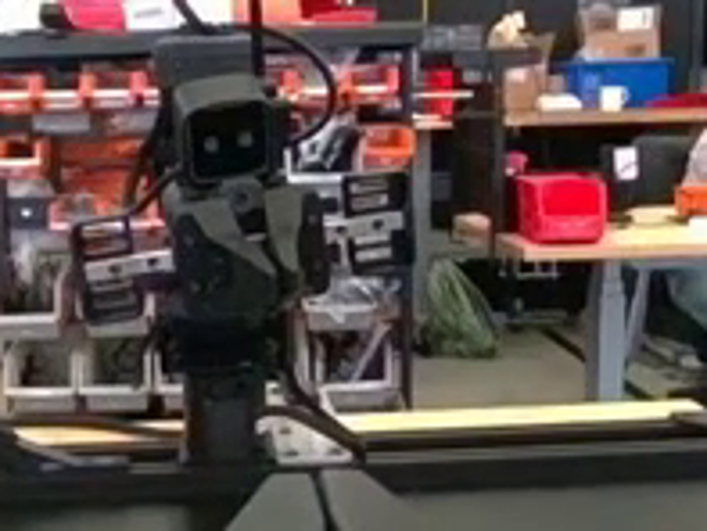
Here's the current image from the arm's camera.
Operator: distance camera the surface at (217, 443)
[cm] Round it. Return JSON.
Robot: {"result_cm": 77}
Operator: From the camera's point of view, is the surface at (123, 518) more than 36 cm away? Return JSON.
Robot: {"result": true}
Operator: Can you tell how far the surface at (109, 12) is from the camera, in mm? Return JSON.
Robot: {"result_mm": 2543}
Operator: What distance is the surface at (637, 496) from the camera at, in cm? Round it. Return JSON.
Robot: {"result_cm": 76}
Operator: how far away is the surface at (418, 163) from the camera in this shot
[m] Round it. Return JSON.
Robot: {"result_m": 2.52}
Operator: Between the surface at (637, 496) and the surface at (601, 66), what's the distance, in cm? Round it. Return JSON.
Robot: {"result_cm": 401}
